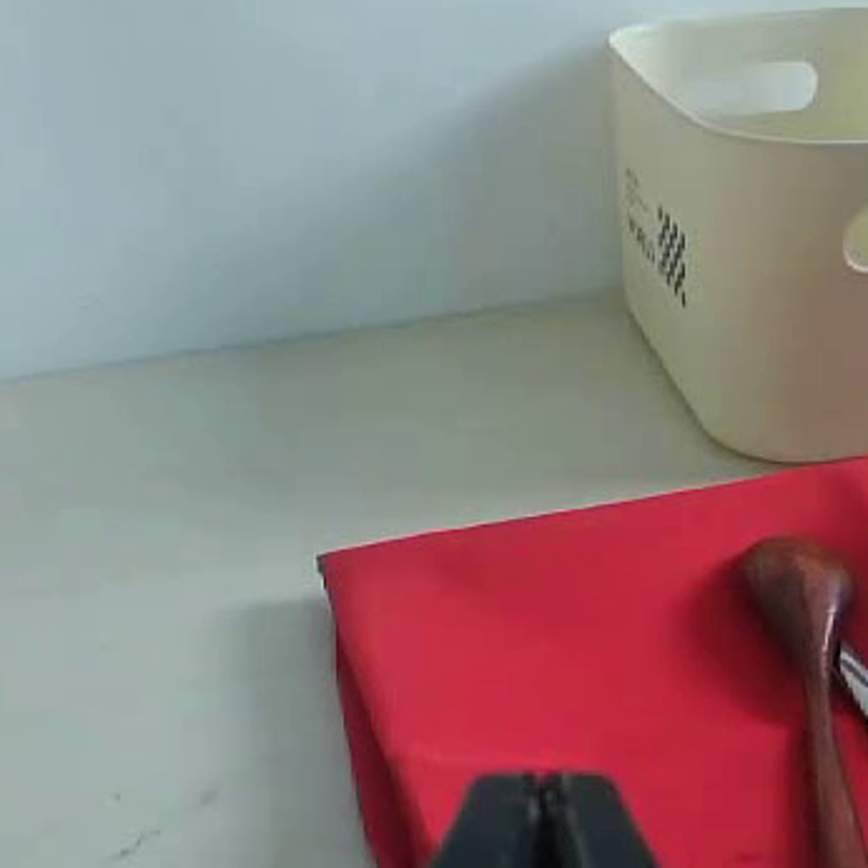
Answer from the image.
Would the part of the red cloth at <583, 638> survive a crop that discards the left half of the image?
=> yes
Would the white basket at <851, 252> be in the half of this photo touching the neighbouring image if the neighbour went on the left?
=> no
